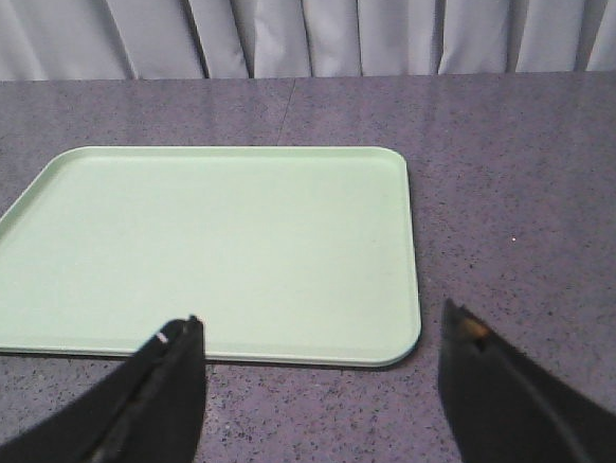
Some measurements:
**Question:** What is the distance between the camera and pixel column 270, row 180? Give it in centimeters.
**Answer:** 51.8 cm.

**Question:** Pixel column 320, row 85 from pixel column 268, row 161, distance? Give it in centimeters.
**Answer:** 19.8 cm.

**Question:** pixel column 320, row 85 further from lens than pixel column 268, row 161
**Answer:** Yep.

**Question:** How far back from the lens is pixel column 572, row 268? Give it in centimeters.
**Answer:** 41.3 cm.

**Question:** Need depth of pixel column 581, row 219 from the camera. Give it in centimeters.
**Answer:** 45.5 cm.

**Question:** Work out whether pixel column 334, row 328 or pixel column 249, row 174 is the more distant one.
**Answer:** Pixel column 249, row 174.

